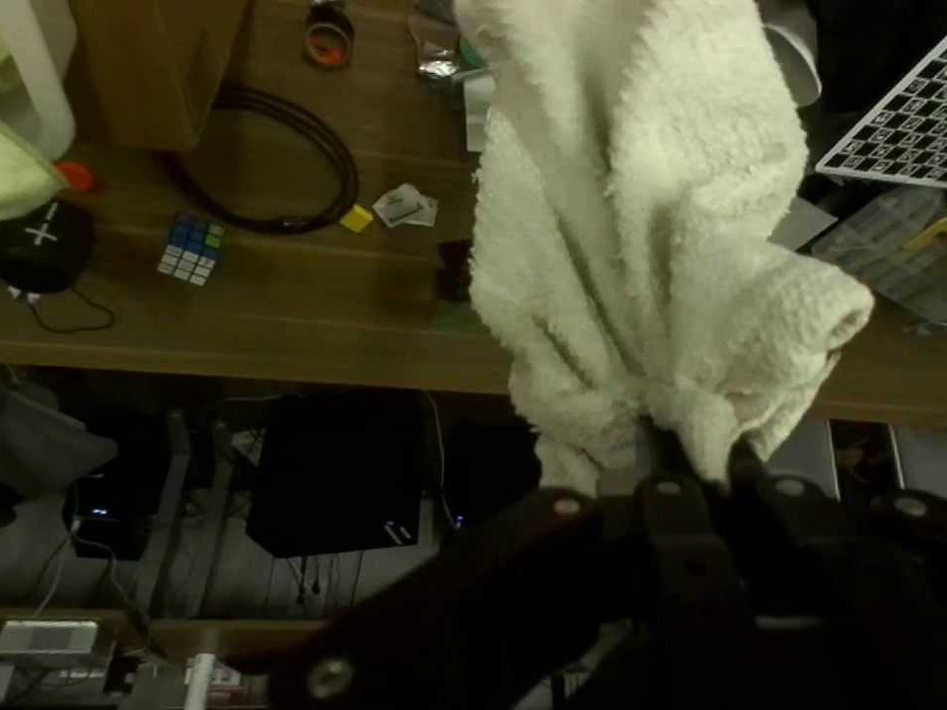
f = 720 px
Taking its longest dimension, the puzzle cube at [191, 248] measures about 3.3 in.
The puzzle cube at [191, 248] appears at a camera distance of 35.1 in.
